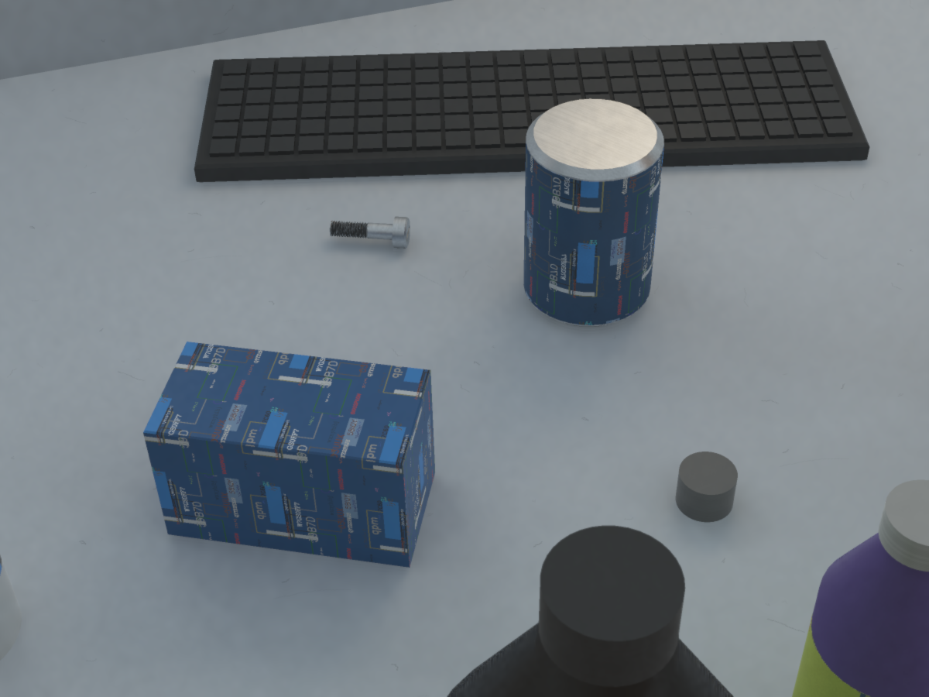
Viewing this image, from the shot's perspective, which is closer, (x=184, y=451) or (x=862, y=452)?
(x=184, y=451)

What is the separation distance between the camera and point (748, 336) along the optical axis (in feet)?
2.657

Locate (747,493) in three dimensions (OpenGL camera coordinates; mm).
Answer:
(143, -73, -724)

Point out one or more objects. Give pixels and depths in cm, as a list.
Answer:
- cylinder (706, 486): 70.1 cm
- keyboard (503, 99): 96.0 cm

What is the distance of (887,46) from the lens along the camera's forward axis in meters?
1.033

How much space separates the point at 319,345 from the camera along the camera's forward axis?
2.657ft

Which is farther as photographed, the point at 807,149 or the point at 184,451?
the point at 807,149

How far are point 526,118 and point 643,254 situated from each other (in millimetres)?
190

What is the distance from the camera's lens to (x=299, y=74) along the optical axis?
3.237 ft

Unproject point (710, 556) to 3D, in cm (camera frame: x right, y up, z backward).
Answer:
(11.9, -10.1, -69.5)

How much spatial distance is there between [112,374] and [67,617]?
165 millimetres

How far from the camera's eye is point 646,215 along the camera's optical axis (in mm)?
774

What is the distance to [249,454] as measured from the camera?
2.153 feet

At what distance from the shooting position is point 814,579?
68.4 centimetres

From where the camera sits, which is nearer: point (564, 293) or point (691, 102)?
point (564, 293)

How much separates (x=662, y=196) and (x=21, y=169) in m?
0.418

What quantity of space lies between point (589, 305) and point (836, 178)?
22.1 cm

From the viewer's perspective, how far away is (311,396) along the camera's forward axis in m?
0.674
